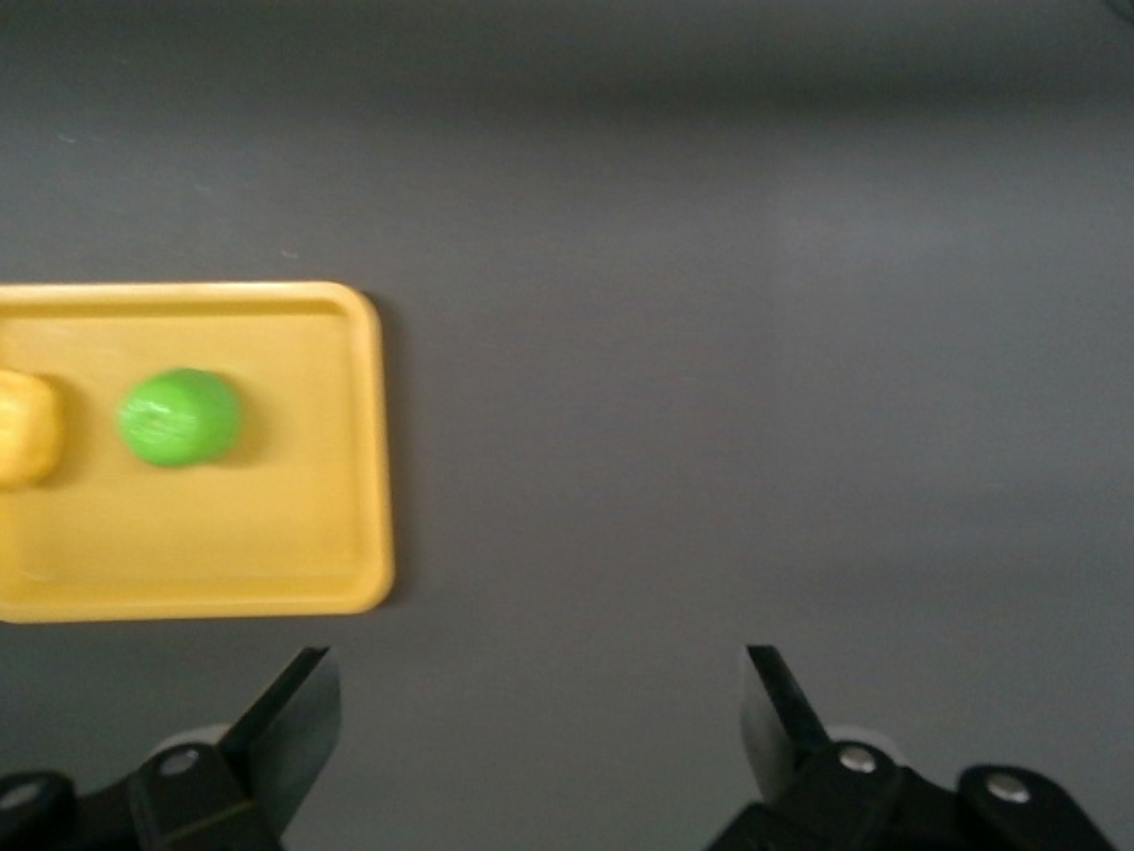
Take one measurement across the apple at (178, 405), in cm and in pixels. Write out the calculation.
Physical size: about 7.5 cm
Opposite edges: (178, 369), (178, 467)
Size in pixels = 467 - 369 = 98 px
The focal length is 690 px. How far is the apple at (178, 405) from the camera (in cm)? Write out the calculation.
Distance from the camera = focal length * physical size / size in pixels = 690 * 7.5 / 98 = 52.8 cm
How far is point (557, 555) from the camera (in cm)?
58.9
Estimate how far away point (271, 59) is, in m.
0.521
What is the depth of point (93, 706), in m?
0.587
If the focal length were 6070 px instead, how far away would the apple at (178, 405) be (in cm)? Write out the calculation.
Distance from the camera = focal length * physical size / size in pixels = 6070 * 7.5 / 98 = 464.5 cm
